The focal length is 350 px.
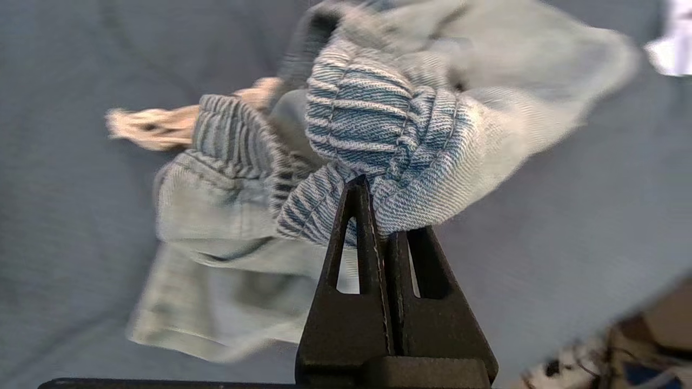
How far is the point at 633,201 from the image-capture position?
1.414 feet

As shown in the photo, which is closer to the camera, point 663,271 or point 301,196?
point 301,196

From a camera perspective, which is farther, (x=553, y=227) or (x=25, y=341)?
(x=553, y=227)

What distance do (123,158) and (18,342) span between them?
134 millimetres

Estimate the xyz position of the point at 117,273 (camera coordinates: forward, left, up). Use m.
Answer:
(0.245, 0.160, -0.053)

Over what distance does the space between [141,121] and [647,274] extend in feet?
1.826

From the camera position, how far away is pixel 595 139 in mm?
430

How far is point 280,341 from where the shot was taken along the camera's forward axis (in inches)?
10.64

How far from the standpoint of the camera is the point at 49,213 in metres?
0.241

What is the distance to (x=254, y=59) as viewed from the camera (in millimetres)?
316

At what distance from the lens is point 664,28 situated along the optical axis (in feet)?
1.874

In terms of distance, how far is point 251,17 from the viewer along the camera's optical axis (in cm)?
32.4

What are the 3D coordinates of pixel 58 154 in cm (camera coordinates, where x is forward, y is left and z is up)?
(25.0, 20.6, 3.1)

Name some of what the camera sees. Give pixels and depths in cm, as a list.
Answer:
- frayed cream drawstring (145, 126): 27.1 cm

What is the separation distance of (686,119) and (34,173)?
0.779m

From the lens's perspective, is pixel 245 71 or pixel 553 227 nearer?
pixel 245 71

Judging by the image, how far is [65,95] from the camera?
0.846ft

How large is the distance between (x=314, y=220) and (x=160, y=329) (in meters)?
0.173
